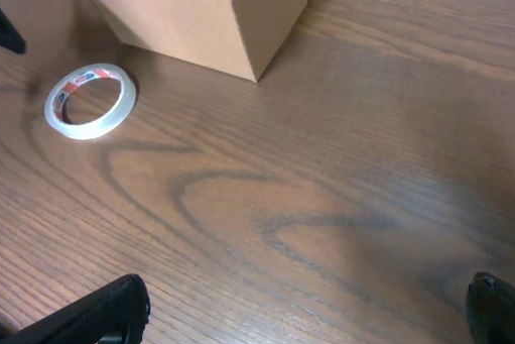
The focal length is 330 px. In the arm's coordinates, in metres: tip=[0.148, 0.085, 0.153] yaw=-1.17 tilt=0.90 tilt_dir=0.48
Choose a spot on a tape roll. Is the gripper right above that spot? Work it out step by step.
Tape roll: at (84, 131)
Spot straight below the gripper: (326, 327)
Error right in the image ≈ -0.242 m
Error up in the image ≈ 0.181 m
Image right, in the arm's axes = (cos(yaw), sin(yaw)) = (cos(-1.17), sin(-1.17)) = (0.390, -0.921)
Image up, in the arm's axes = (-sin(yaw), cos(yaw)) = (0.921, 0.390)
Move = error right × image right + error up × image up = -0.242 × (0.390, -0.921) + 0.181 × (0.921, 0.390) = (0.072, 0.293) m
Target = tip + move = (0.148, 0.085) + (0.072, 0.293) = (0.220, 0.378) m
Distance to move = √(0.072² + 0.293²) = 0.302 m
Lined up (within 0.02 m)? 0.302 ≥ 0.02, so no
